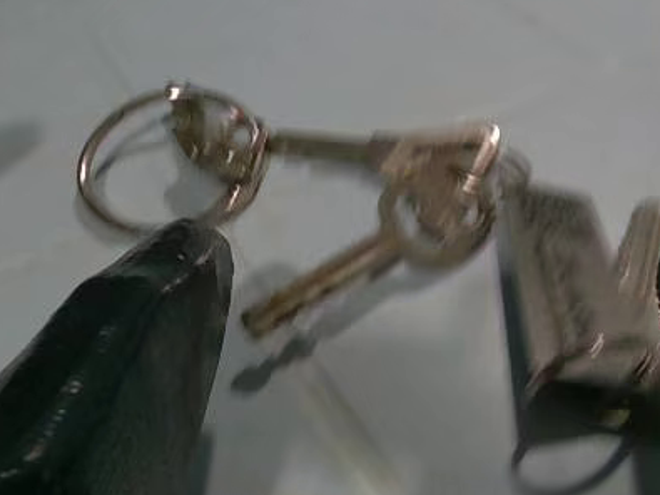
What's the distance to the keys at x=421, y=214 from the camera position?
0.130m, roughly.
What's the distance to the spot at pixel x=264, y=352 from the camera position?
0.119m, roughly.
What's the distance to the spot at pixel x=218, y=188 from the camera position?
0.146m, roughly.
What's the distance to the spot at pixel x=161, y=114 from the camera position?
0.164m, roughly.
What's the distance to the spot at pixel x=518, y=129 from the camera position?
0.144m, roughly.
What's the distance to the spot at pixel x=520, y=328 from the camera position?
0.114m, roughly.
